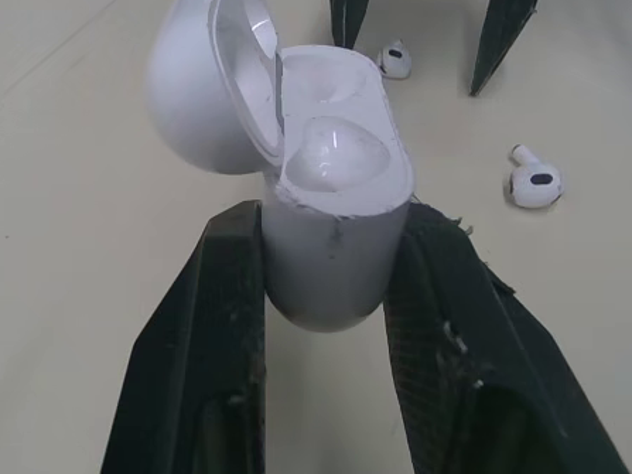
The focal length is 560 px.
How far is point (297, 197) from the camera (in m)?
0.072
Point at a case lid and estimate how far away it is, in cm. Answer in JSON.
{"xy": [214, 77], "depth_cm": 7.0}
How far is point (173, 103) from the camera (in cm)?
7.3
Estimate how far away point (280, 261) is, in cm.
7.9
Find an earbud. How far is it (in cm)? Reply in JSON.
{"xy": [535, 186], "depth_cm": 19.2}
